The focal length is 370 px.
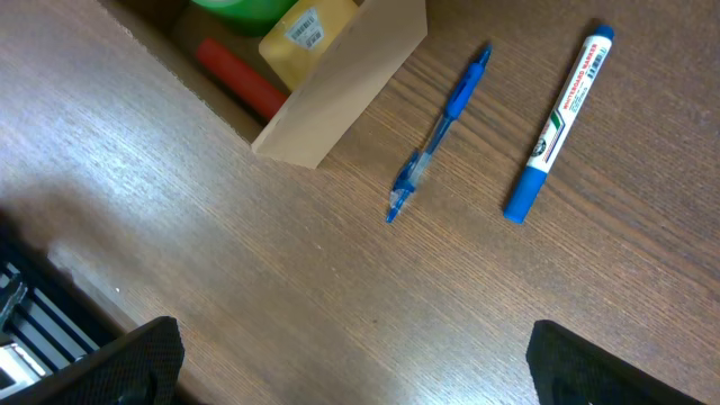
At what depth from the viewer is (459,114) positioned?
0.263 metres

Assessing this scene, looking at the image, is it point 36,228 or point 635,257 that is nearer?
point 635,257

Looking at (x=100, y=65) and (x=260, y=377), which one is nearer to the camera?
(x=260, y=377)

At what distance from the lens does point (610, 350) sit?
24.6cm

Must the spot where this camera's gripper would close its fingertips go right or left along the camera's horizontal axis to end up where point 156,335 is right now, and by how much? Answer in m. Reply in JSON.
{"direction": "left", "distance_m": 0.046}

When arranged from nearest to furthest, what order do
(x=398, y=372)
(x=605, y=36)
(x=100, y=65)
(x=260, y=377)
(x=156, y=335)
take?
(x=156, y=335) → (x=605, y=36) → (x=398, y=372) → (x=260, y=377) → (x=100, y=65)

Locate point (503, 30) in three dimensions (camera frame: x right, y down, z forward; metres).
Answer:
(0.106, -0.123, 0.262)

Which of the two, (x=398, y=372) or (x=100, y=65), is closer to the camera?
(x=398, y=372)

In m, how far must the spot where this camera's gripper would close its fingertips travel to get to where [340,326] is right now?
0.205

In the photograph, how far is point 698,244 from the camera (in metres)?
0.235

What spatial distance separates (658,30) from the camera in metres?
0.240

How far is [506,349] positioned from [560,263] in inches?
2.83

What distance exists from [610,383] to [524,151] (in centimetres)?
21.7

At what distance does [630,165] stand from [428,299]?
0.544 feet

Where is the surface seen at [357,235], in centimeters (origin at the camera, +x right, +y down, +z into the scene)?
(0.0, 2.7, 28.6)

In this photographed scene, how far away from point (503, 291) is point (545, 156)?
0.324 feet

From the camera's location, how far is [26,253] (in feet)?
1.193

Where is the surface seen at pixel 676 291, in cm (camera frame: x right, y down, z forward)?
(21.0, 5.9, 23.7)

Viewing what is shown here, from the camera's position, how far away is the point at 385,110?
28.1 centimetres

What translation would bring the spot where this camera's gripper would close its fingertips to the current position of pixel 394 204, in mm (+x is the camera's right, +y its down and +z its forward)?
(28, -33, 180)

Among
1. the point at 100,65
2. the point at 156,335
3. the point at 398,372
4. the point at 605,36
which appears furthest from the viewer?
the point at 100,65

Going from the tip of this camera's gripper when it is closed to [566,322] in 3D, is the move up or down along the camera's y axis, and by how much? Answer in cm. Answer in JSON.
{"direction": "down", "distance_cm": 4.9}

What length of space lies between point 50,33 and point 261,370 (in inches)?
15.07

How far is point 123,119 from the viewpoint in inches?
13.25

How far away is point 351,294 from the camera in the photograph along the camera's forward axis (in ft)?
0.941

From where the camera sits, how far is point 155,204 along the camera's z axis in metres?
0.328

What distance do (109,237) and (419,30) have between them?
1.073 ft
